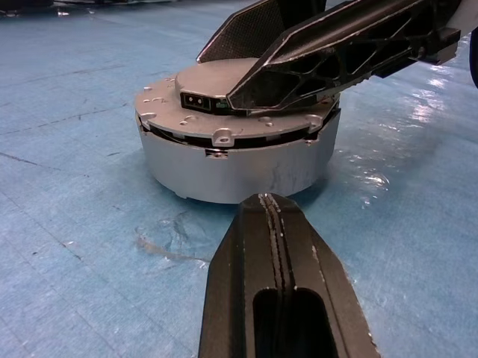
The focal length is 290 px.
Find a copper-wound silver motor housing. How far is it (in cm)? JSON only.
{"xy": [210, 156], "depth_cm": 10.8}
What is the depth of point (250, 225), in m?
0.074
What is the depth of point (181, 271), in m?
0.103
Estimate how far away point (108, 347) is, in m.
0.081
